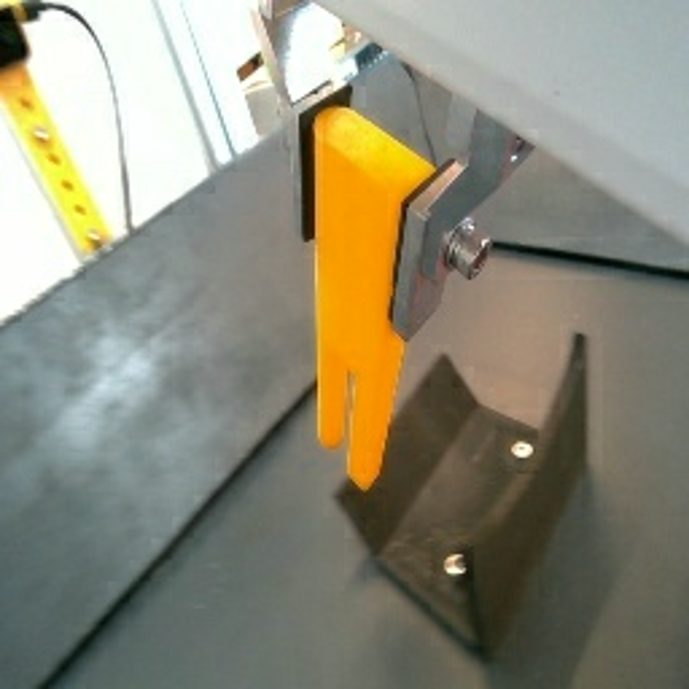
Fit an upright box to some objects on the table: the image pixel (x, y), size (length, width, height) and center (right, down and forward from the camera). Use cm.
- black metal channel bracket: [466, 499], [11.9, 10.4, 6.7], [7.0, 5.4, 25.8] cm

